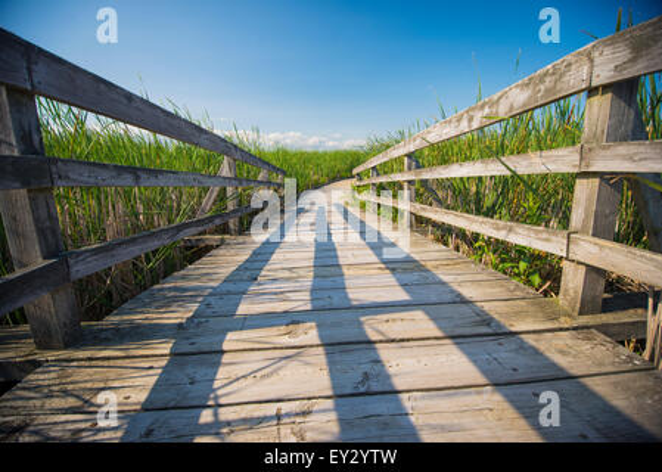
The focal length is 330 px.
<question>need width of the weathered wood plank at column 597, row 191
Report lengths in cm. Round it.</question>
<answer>16cm.</answer>
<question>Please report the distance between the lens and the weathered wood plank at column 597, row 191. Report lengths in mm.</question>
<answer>1254mm.</answer>
